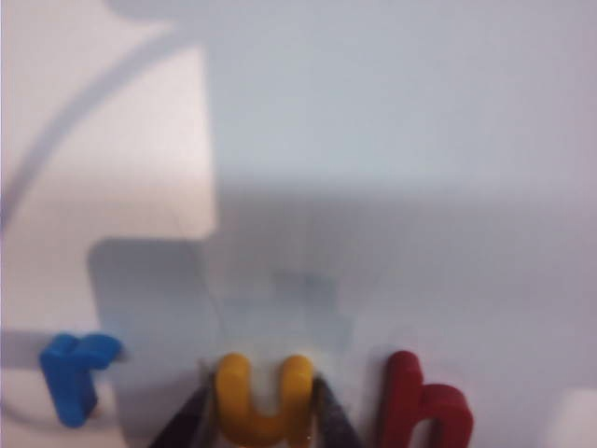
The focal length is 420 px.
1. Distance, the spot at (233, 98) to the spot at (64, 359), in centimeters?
Approx. 6.8 cm.
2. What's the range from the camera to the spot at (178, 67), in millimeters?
Approx. 76 mm.
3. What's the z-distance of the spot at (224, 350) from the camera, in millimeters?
Approx. 99 mm.
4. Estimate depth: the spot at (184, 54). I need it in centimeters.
Approx. 7.5 cm.
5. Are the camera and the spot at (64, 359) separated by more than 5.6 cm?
Yes.
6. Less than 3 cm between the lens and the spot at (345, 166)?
No.
